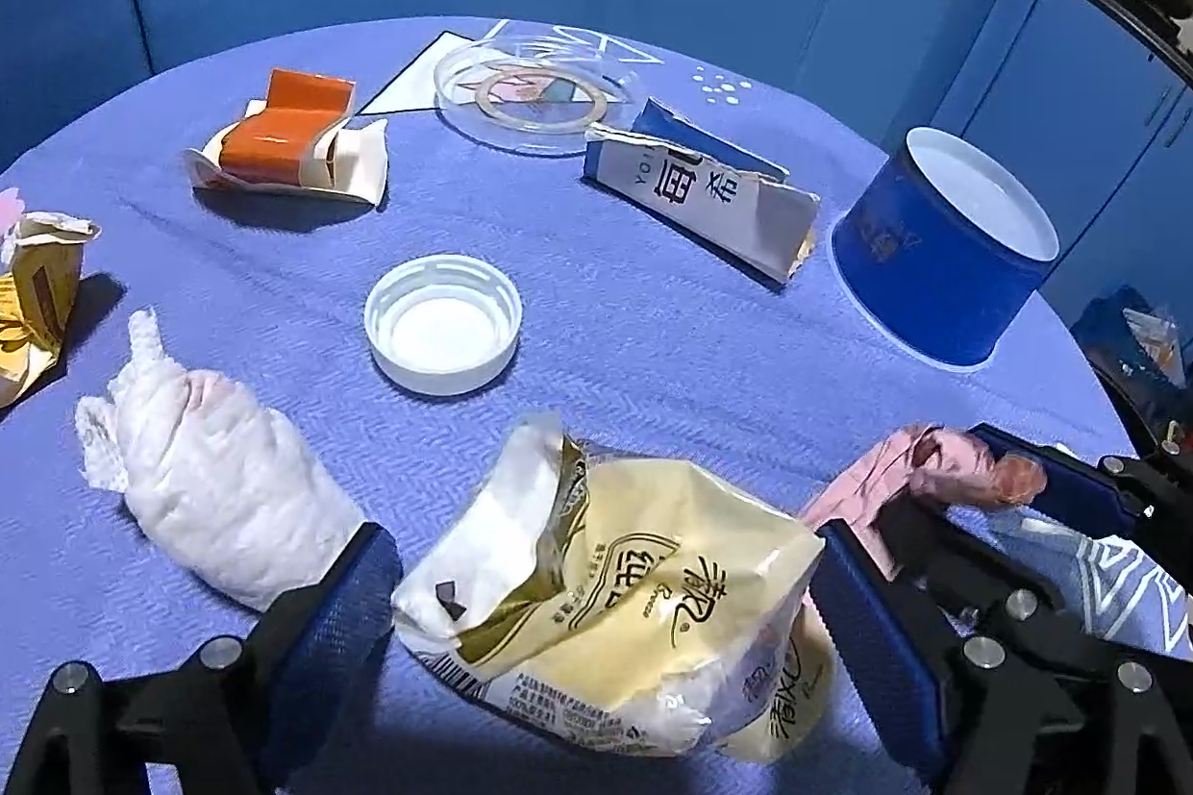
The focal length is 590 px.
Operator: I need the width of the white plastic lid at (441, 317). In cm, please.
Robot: around 4.0cm
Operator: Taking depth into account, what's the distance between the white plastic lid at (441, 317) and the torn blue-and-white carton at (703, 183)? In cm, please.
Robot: around 9.4cm
